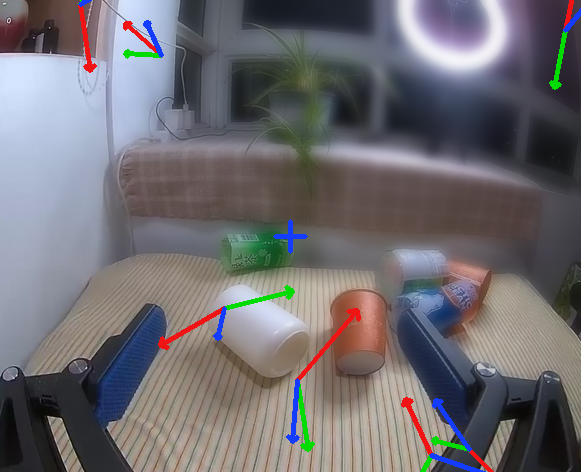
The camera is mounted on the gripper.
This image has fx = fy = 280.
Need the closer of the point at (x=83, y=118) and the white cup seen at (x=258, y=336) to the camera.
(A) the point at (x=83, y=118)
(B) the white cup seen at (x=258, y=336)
(B)
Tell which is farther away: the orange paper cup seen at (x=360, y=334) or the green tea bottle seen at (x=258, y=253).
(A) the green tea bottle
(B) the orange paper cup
(A)
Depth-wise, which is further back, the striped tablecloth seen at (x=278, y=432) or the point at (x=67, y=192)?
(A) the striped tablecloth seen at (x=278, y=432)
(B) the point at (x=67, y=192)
(B)
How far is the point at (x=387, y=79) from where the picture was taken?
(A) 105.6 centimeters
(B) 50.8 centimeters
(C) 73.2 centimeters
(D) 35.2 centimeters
(A)
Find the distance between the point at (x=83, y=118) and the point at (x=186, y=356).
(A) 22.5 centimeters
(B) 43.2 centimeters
(B)
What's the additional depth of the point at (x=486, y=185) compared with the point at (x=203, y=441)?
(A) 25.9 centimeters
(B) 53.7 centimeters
(A)
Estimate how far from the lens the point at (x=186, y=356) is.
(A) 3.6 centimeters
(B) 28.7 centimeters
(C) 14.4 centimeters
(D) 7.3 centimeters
(B)
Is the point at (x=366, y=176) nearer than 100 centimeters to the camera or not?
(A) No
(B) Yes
(B)
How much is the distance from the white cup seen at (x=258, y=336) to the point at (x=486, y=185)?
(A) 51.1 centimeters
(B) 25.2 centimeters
(A)
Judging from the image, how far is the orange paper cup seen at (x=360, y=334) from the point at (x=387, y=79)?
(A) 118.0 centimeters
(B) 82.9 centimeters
(A)
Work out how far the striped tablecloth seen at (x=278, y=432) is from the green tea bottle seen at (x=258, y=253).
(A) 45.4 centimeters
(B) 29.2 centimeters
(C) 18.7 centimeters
(B)
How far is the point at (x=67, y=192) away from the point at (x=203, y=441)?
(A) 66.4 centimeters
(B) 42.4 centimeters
(B)
